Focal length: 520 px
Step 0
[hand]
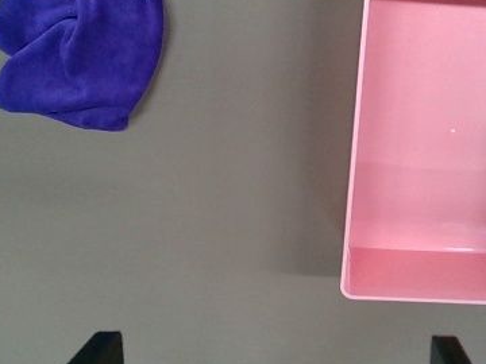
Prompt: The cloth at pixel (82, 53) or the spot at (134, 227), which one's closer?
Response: the cloth at pixel (82, 53)

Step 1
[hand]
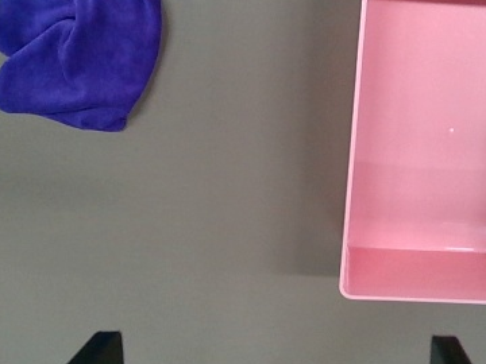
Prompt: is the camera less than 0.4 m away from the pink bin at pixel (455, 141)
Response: no

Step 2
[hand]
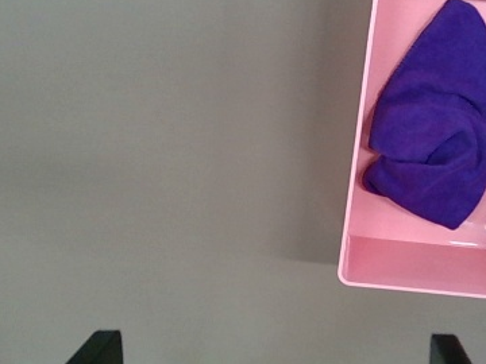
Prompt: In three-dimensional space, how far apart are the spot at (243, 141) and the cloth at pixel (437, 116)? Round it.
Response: 0.22 m

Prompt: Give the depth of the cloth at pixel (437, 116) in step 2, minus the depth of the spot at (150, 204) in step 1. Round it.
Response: -0.11 m

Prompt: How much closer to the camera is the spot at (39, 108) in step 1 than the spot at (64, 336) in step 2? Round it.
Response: 0.16 m

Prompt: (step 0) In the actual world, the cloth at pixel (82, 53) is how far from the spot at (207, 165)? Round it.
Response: 0.18 m

